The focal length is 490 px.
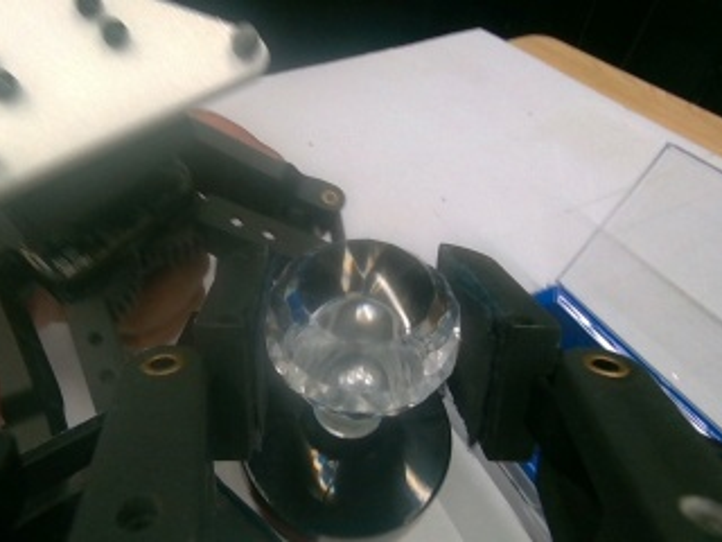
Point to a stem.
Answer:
[359,333]

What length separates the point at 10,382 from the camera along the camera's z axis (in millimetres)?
105

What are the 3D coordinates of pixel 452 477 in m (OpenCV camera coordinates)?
(0.038, 0.087, 0.210)

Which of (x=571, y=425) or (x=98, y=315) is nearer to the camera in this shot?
(x=571, y=425)

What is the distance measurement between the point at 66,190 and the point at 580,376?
0.12m

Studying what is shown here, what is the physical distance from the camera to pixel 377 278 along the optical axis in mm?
90

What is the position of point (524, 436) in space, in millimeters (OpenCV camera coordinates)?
(26, 27, 82)

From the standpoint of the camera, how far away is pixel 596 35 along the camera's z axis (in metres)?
1.35

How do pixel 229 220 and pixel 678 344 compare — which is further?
pixel 678 344

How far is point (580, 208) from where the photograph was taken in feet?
1.13

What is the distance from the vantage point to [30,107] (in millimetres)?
77

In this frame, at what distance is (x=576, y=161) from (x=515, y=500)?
268 millimetres

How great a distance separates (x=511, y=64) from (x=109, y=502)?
0.53 metres

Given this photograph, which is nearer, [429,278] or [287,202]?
[429,278]

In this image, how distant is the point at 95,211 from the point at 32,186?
45 millimetres

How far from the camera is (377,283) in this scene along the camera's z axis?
0.09 meters

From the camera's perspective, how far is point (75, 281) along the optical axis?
117 mm

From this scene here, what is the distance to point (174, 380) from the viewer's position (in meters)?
0.07
